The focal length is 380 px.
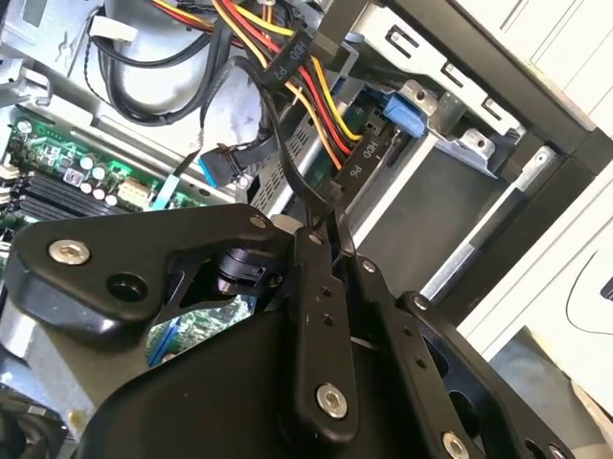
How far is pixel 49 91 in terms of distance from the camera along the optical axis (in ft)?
0.793

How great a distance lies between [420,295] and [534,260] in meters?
0.368

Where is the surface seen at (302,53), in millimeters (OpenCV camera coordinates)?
(-1, -64, 136)

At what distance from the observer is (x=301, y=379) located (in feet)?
0.211

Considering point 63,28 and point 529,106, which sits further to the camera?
point 63,28

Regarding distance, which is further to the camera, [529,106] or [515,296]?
[515,296]

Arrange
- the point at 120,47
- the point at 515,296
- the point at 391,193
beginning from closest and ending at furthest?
the point at 391,193 < the point at 120,47 < the point at 515,296

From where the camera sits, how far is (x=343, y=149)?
15.2 centimetres

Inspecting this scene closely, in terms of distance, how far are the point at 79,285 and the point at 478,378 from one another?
0.296 feet

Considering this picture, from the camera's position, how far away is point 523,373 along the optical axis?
80.2 cm

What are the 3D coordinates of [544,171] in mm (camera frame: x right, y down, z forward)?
(101, -24, 159)

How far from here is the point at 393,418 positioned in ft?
0.235

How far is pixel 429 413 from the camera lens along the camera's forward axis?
0.067 meters

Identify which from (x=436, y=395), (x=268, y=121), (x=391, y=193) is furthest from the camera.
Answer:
(x=268, y=121)

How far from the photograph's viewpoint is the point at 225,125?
296 mm

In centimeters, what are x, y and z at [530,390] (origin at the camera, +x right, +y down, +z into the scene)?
(46.8, 33.8, 78.1)

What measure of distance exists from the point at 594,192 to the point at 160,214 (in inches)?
17.62

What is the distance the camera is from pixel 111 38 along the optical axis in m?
0.242

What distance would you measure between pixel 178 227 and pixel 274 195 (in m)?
0.095

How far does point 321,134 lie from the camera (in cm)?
15.4

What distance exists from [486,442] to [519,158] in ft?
0.384

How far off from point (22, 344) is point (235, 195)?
230 mm

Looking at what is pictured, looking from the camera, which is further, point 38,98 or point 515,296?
point 515,296
